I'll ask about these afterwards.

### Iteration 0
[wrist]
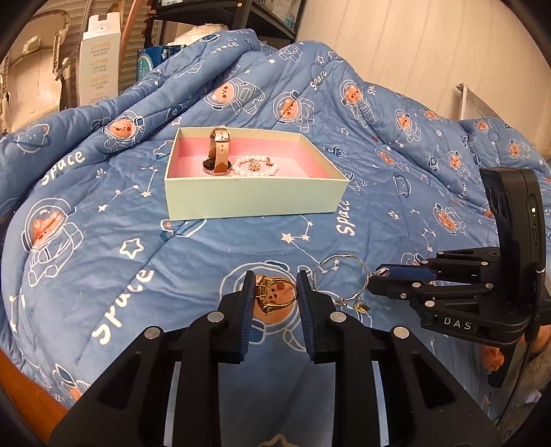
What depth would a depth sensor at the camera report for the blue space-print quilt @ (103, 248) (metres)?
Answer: 0.140

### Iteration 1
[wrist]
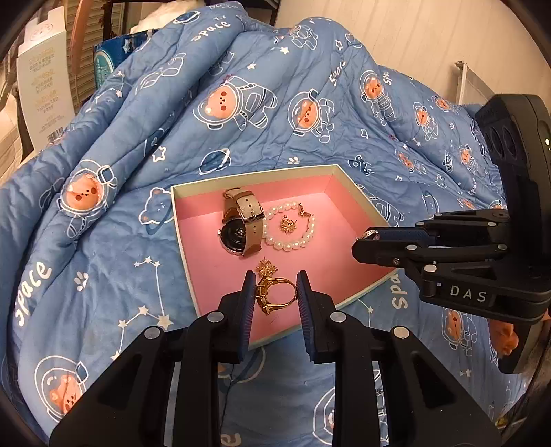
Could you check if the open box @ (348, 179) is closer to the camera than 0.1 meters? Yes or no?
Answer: no
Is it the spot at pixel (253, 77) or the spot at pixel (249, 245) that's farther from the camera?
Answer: spot at pixel (253, 77)
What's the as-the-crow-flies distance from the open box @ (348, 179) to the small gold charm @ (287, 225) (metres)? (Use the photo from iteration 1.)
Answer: 0.093
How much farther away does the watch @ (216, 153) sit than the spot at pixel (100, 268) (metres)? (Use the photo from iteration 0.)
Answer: 0.122
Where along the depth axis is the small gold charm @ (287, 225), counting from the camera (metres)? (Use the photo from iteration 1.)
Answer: 0.232
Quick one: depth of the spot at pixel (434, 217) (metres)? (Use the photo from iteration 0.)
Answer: 0.332
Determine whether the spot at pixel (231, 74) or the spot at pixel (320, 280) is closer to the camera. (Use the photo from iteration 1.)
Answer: spot at pixel (320, 280)
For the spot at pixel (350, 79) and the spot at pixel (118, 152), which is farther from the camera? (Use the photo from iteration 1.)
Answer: spot at pixel (350, 79)
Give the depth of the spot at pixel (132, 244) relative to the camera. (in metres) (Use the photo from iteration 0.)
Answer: 0.155
